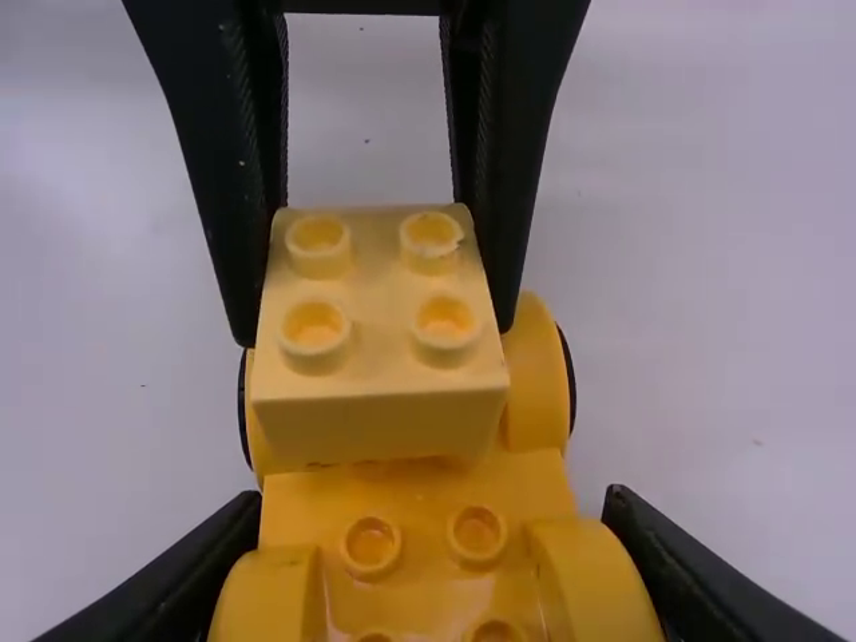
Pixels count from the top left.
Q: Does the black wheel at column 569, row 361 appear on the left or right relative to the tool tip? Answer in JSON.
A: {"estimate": "right"}
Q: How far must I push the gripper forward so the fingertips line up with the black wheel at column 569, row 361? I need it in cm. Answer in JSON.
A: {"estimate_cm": 1.6}
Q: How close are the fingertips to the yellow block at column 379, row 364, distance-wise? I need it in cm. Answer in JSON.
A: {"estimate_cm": 4.0}
